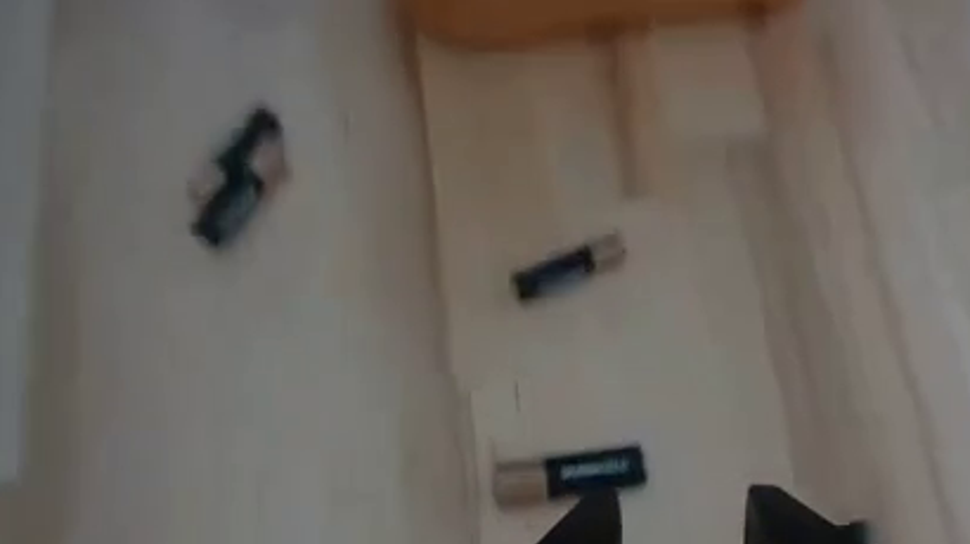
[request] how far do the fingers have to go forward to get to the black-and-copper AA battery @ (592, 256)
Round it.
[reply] 18 centimeters.
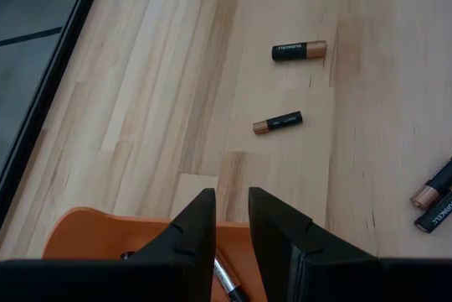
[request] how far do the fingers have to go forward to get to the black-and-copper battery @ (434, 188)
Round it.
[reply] 6 centimeters.
